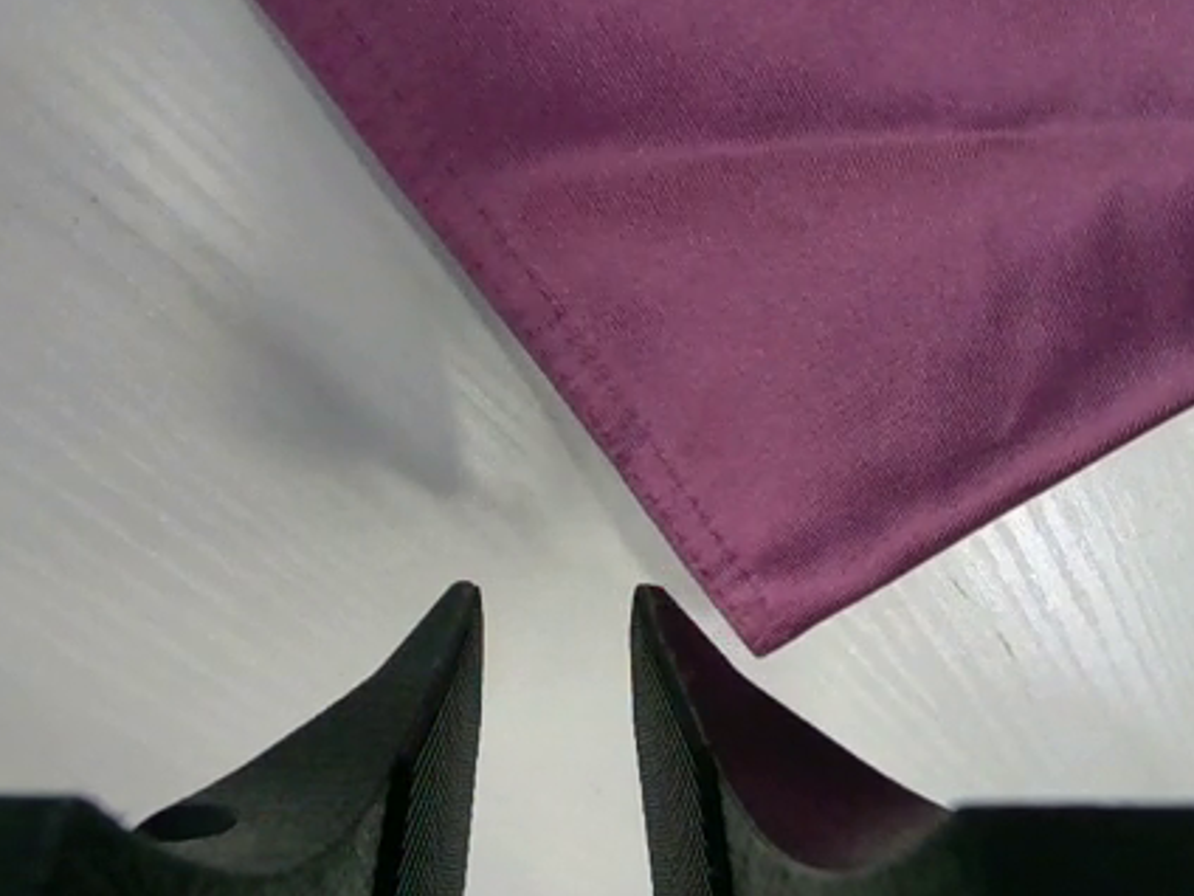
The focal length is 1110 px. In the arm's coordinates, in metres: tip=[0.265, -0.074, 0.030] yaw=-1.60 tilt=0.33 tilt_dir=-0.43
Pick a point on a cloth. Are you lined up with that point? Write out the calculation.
Cloth: at (891, 147)
Spot straight below the gripper: (534, 525)
Error right in the picture: about 0.045 m
Error up in the picture: about 0.055 m
Picture right, in the arm's axes = (cos(yaw), sin(yaw)) = (cos(-1.60), sin(-1.60)) = (-0.029, -1.000)
Picture up, in the arm's axes = (-sin(yaw), cos(yaw)) = (1.000, -0.029)
Move = error right * picture right + error up * picture up = 0.045 * (-0.029, -1.000) + 0.055 * (1.000, -0.029) = (0.054, -0.047) m
New position = tip + move = (0.265, -0.074) + (0.054, -0.047) = (0.319, -0.121) m
Distance to move = sqrt(0.054^2 + (-0.047)^2) = 0.072 m
Lined up (within 0.02 m)? 0.072 >= 0.02, so no
